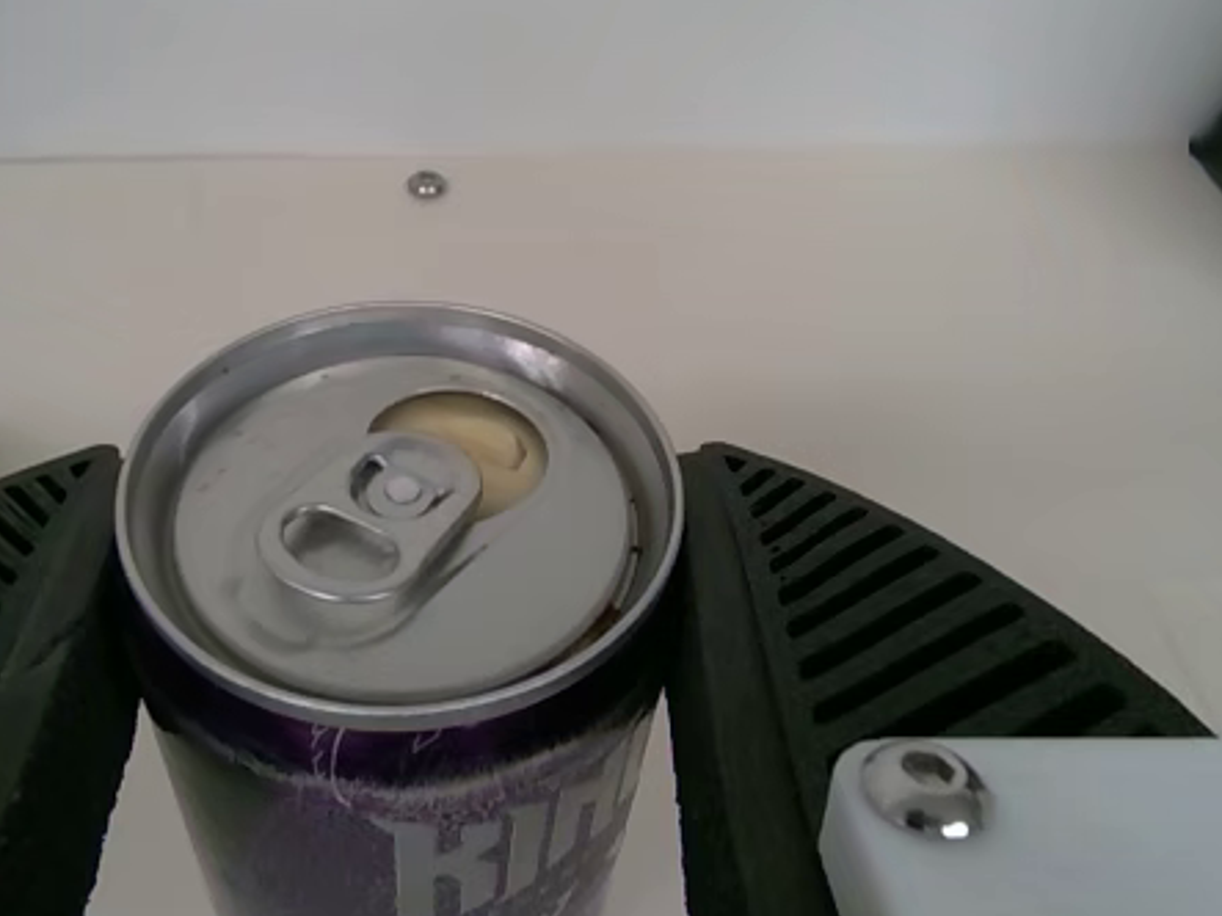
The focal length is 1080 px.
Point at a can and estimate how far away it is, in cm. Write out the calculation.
Pixel: (401, 517)
Endpoints: (142, 682), (657, 682)
Size in pixels = 657 - 142 = 515 px
Real size ≈ 5.0 cm
Depth = focal length × real size / size in pixels = 1080 × 5.0 / 515 = 10.5 cm
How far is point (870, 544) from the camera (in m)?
0.102
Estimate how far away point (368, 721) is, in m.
0.092
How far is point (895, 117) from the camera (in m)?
0.406
